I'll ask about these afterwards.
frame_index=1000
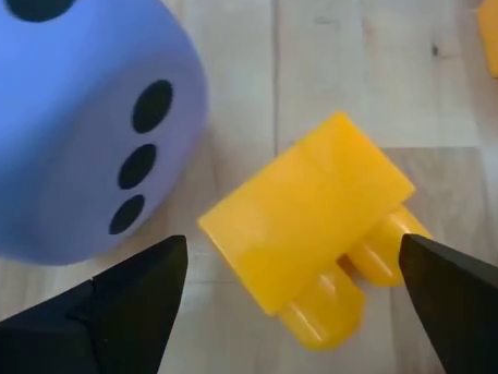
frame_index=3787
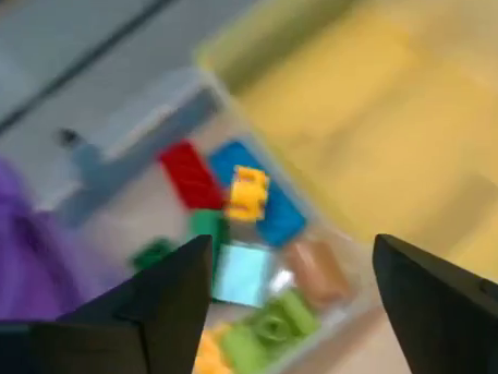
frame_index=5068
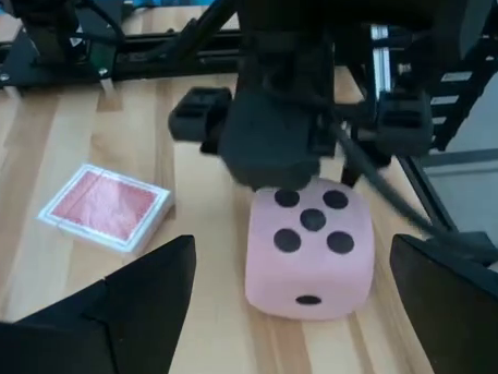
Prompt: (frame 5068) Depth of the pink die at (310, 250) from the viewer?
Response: 8.3 inches

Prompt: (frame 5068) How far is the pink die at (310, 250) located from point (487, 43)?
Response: 18.3 inches

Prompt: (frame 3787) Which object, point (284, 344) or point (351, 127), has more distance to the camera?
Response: Point (351, 127)

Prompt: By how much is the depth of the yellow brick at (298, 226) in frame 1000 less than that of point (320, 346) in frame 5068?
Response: 5.5 inches

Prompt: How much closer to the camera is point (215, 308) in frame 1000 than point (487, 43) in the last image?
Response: 13.4 inches

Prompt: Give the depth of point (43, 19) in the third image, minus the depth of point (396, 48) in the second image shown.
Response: 2.6 inches

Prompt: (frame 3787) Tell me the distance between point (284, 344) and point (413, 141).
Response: 7.2 inches

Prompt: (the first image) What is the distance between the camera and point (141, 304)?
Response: 3.0 inches

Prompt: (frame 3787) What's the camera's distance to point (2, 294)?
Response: 6.1 inches

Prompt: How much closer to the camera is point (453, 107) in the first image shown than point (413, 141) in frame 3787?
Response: 4.9 inches

